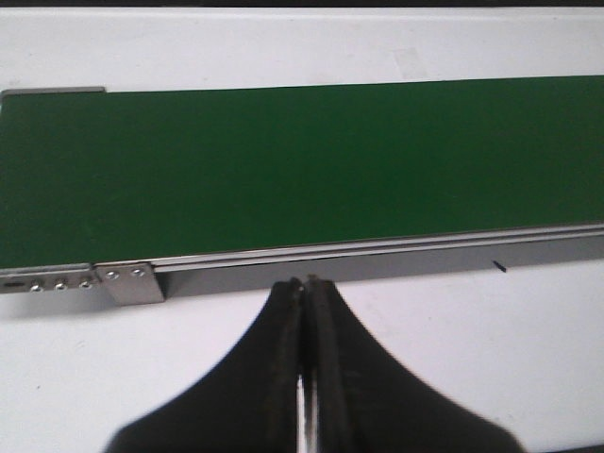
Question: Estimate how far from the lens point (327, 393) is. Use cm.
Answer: ~7.4 centimeters

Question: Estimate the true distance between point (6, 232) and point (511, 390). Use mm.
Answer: ~367 millimeters

